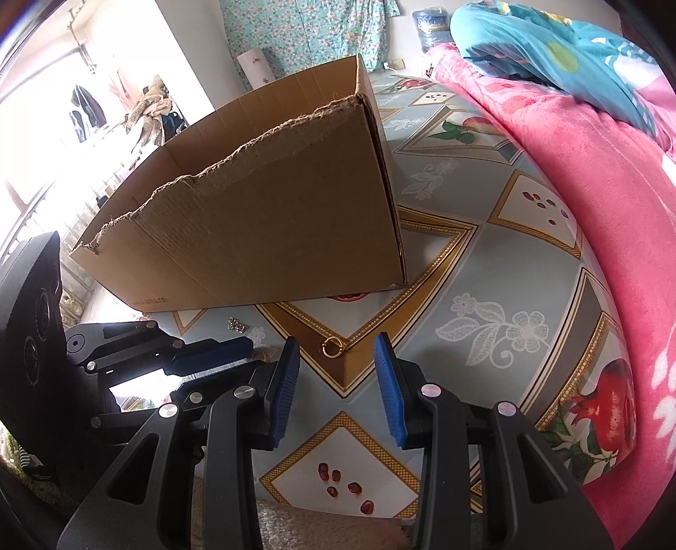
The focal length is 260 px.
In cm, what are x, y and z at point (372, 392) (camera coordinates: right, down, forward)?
(2.0, 5.9, 12.8)

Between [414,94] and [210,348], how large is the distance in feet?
1.537

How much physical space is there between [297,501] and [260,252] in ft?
0.461

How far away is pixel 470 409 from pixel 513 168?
7.38 inches

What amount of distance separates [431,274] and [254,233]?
106 millimetres

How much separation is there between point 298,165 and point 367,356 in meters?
0.105

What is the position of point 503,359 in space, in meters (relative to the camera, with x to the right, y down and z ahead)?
(0.080, 0.038, 0.100)

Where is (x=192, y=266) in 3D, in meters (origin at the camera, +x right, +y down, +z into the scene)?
(-0.094, -0.009, 0.153)

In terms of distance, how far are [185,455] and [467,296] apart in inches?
5.84

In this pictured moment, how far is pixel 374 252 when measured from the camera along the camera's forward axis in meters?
0.133

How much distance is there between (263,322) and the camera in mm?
179

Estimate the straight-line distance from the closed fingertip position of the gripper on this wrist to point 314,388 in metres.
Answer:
0.030

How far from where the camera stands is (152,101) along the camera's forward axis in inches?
52.06

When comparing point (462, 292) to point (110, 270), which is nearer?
point (462, 292)

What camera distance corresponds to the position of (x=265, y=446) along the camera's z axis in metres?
0.067

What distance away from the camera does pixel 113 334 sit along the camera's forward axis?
0.124 metres

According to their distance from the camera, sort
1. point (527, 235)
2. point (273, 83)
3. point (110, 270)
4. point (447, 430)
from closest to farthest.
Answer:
1. point (447, 430)
2. point (527, 235)
3. point (110, 270)
4. point (273, 83)

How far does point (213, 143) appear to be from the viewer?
291 mm

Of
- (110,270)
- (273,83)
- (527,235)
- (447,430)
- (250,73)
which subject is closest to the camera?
(447,430)

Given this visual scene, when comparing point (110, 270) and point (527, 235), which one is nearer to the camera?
point (527, 235)

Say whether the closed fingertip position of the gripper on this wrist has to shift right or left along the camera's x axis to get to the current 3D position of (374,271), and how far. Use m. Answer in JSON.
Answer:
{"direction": "right", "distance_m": 0.022}

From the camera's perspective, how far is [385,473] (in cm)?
9.9

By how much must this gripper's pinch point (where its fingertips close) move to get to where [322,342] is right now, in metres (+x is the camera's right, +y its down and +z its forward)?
(-0.009, 0.002, 0.026)

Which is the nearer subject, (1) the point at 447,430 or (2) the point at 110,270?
(1) the point at 447,430

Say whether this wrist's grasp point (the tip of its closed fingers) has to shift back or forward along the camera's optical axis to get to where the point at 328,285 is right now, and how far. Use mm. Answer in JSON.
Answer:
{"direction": "forward", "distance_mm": 32}

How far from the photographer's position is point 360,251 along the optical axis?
0.133 meters

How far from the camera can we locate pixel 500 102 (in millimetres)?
243
